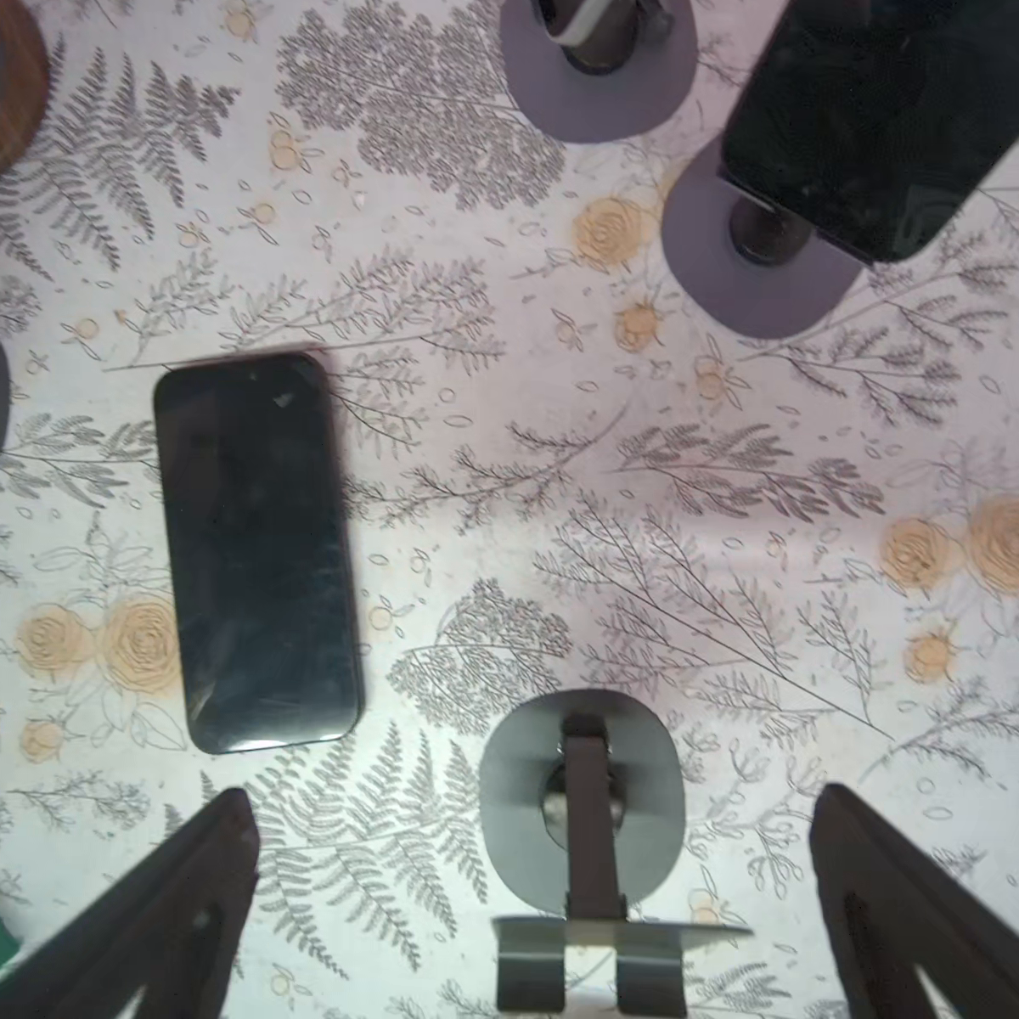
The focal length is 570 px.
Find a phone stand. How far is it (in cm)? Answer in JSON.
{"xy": [598, 90], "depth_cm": 24.3}
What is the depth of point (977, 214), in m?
0.239
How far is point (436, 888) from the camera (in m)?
0.233
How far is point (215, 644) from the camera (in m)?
0.231
